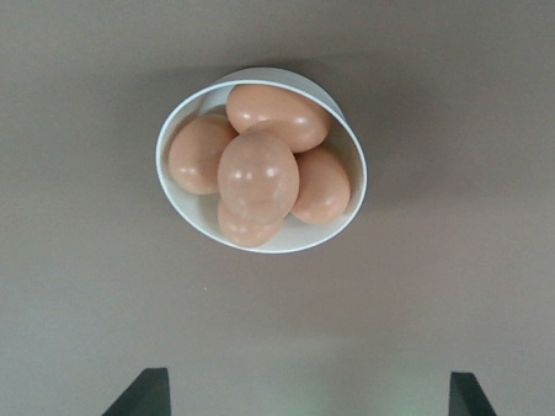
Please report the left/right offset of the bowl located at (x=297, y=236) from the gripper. 0.019 m left.
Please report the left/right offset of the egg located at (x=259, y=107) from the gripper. 0.034 m left.
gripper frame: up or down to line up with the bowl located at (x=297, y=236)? Up.
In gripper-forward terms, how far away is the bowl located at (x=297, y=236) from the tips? About 0.151 m.
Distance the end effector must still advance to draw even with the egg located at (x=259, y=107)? About 0.103 m.
